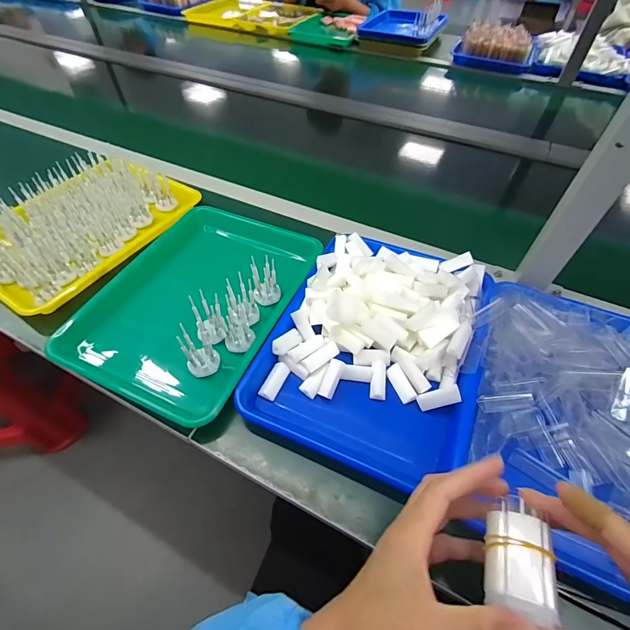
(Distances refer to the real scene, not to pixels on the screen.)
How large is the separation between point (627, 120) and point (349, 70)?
1.459 m

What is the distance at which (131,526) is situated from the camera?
3.257 feet

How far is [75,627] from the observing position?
82.4 centimetres

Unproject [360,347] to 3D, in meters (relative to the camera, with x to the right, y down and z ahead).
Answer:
(0.056, 0.039, 0.432)

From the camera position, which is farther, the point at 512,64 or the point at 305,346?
the point at 512,64

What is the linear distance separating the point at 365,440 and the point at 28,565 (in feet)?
3.473

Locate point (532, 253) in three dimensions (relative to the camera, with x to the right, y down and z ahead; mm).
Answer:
(299, -85, 486)

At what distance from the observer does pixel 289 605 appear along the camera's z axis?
0.860 feet

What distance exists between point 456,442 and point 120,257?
21.29 inches

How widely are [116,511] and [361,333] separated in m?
1.003

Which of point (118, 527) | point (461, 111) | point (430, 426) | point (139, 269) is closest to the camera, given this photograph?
point (430, 426)

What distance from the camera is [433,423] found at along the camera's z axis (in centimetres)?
39.6

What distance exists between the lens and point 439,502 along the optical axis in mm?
238

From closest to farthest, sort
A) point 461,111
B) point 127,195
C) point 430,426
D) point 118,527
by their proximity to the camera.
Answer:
point 430,426 → point 127,195 → point 118,527 → point 461,111

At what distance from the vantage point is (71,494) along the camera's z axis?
101.5 cm

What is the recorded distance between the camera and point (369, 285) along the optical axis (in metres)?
0.473

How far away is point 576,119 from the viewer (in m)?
1.023

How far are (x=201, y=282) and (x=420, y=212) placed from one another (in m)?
0.709

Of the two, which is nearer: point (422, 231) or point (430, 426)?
point (430, 426)

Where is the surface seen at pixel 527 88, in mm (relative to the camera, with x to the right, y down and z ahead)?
(635, -677, 1052)

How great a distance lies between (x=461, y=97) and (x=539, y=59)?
8.79 inches

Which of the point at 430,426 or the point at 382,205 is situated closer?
the point at 430,426

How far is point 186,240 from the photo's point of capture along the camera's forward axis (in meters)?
0.569
